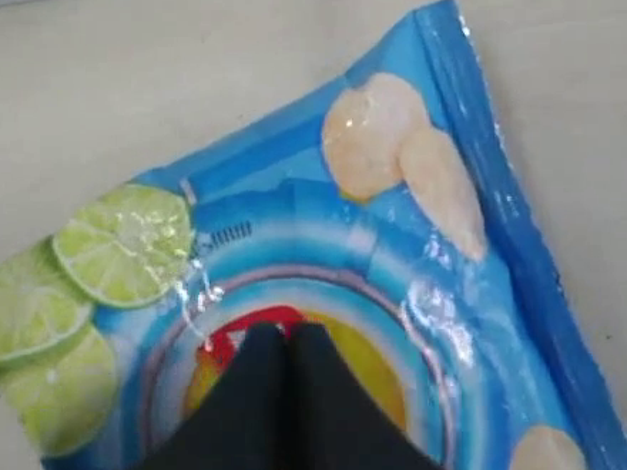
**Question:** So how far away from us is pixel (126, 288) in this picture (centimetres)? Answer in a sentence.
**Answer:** From where the picture was taken, pixel (126, 288) is about 13.5 centimetres away.

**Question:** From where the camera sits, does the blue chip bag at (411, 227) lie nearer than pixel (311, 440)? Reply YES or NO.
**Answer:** NO.

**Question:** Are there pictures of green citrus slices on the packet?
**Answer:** Yes, green citrus slices are printed on its left side.

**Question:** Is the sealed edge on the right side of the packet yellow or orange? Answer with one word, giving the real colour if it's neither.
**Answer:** Blue

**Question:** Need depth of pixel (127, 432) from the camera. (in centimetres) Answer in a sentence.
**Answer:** The distance from the camera to pixel (127, 432) comes out to 12.9 centimetres.

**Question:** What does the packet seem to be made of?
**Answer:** Shiny plastic film

